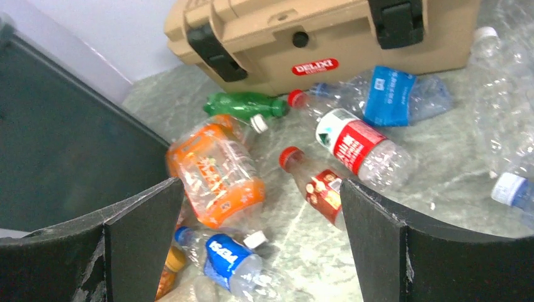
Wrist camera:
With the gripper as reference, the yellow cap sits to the left.
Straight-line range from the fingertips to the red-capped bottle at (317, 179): 21.7 centimetres.
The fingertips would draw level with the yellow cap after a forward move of 5.9 centimetres.
